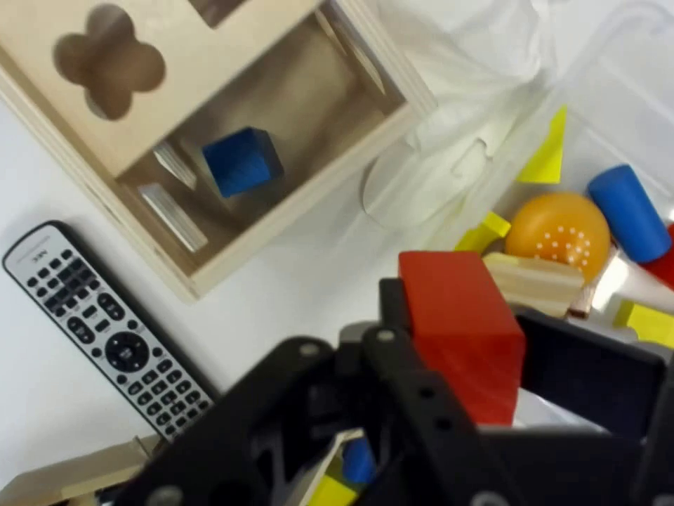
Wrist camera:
Which of the two, the spot at x=345, y=224 or the blue block at pixel x=238, y=165, is further from the camera? Return JSON. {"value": "spot at x=345, y=224"}
Is the distance from the camera to the spot at x=176, y=103 greater than the distance to the spot at x=257, y=166? Return JSON. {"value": false}
Tell me the distance between the camera and the spot at x=262, y=74. I need it in centimetres. Roughly is fine. Return JSON. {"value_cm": 33}
Quick one: the spot at x=237, y=162 or the spot at x=11, y=428, which is farther out from the camera? Return JSON. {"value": "spot at x=11, y=428"}
